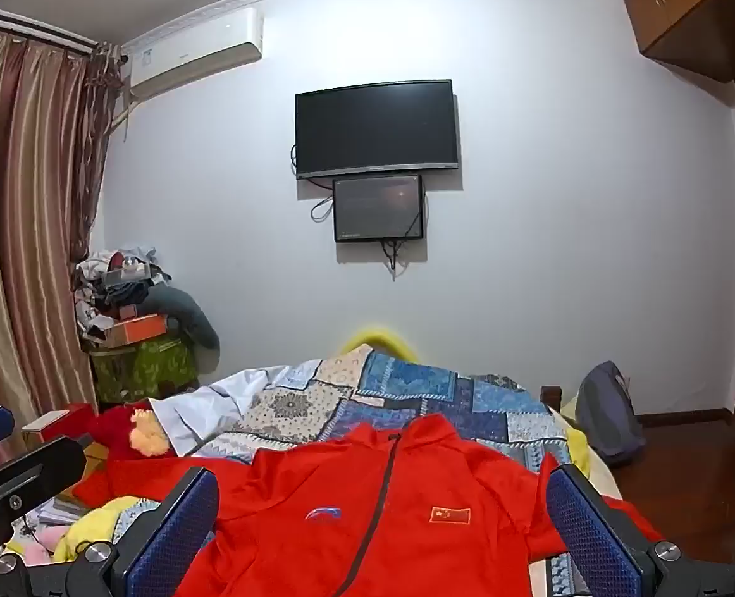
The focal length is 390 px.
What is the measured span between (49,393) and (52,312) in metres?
0.41

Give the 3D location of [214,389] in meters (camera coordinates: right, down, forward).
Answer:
(-0.475, 0.269, 1.111)

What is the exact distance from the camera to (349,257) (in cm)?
184.5

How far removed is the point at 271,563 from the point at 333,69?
199.9cm

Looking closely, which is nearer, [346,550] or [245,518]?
[346,550]

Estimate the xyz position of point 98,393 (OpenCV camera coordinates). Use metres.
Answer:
(-1.440, 0.447, 1.665)

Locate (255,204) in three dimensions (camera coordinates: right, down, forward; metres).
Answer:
(-0.564, -0.488, 1.887)

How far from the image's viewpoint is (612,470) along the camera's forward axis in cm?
133.9

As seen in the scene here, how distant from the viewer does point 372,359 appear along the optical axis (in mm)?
1119

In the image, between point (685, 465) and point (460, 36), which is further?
point (460, 36)

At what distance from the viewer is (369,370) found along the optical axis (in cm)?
107.7

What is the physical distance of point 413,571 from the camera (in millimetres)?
376

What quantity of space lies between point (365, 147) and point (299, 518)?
154.7cm

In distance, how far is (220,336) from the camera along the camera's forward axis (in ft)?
6.63

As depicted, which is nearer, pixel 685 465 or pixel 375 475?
pixel 375 475

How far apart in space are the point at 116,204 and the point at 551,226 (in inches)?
97.14

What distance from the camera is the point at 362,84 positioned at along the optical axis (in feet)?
5.46

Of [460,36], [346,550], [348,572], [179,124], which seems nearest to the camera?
[348,572]

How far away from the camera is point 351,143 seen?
5.571ft

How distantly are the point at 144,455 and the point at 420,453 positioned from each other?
0.60m

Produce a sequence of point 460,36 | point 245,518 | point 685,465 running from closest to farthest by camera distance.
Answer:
point 245,518, point 685,465, point 460,36

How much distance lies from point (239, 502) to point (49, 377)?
63.52 inches

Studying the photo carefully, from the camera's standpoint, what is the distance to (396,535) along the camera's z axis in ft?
1.54
